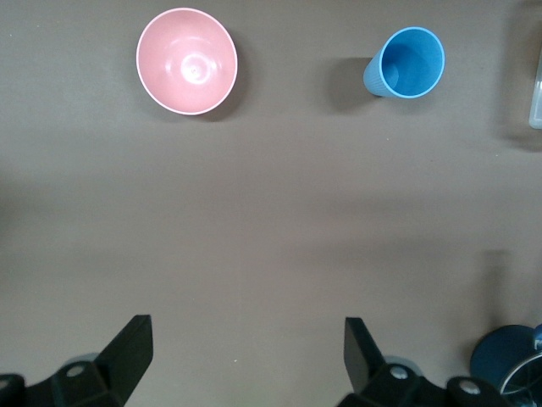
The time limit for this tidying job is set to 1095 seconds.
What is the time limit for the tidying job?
The time limit is 1095 seconds.

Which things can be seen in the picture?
Pink bowl, light blue cup, dark blue cup-like object, clear item at the edge, black gripper fingers

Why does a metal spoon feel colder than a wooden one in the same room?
Metal conducts heat away from your hand faster than wood does.

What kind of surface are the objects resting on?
A plain, smooth grey surface

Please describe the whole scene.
A plain grey surface is seen from above, with a pink bowl at the upper left and a light blue cup at the upper right. Part of a dark blue, cup-like object shows at the lower right, and a pale, clear item is cut off at the right edge. Two black gripper fingers reach in from the bottom, and the middle of the surface is empty.

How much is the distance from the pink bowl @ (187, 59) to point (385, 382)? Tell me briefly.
Just about 48.1 cm.

